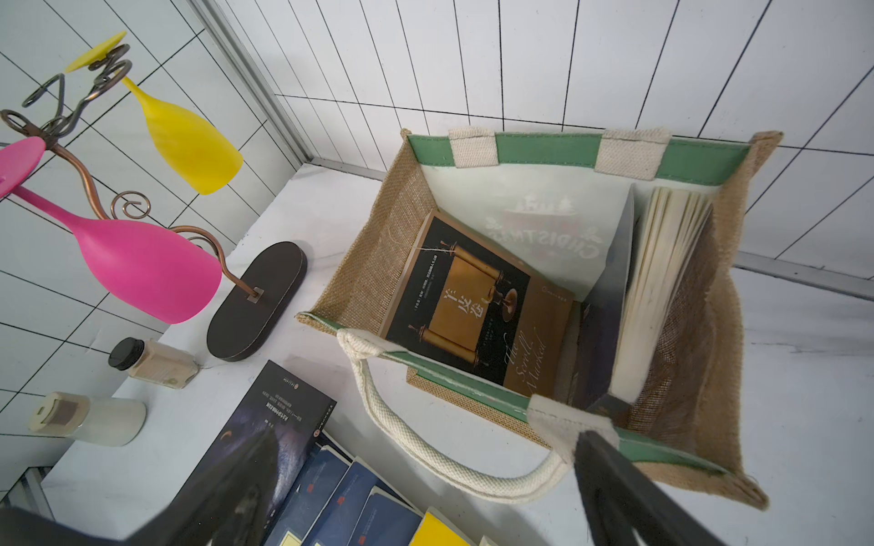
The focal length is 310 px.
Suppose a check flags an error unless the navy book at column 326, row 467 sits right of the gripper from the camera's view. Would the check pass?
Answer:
no
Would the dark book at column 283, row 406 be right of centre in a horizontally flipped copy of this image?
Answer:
yes
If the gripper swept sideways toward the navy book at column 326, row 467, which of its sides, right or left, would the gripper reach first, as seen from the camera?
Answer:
right
